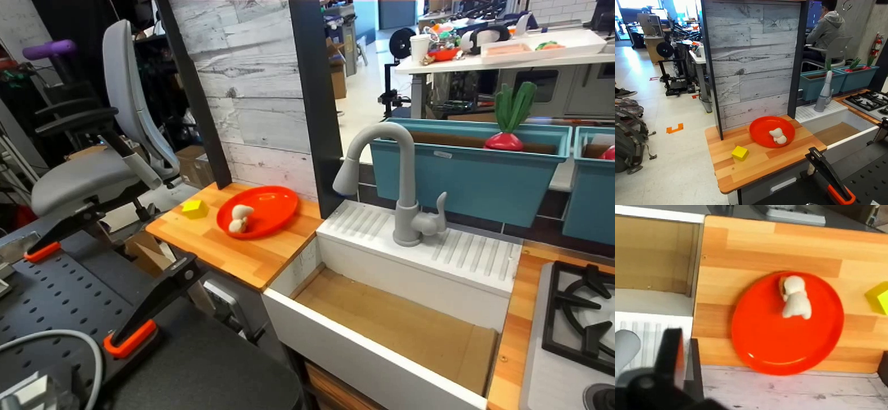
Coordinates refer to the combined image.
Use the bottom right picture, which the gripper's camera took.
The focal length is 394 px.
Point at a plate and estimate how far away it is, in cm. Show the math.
Pixel: (782, 342)
Endpoints: (730, 320), (843, 325)
Size in the image = sqrt((843 - 730)^2 + (325 - 320)^2) = 113 px
Actual size ≈ 18.5 cm
Distance from the camera = focal length * actual size / size in the image = 394 * 18.5 / 113 = 64.5 cm
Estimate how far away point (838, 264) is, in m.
0.650
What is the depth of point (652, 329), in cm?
63.9
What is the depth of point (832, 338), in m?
0.655
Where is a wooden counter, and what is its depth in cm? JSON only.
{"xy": [865, 257], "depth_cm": 65.0}
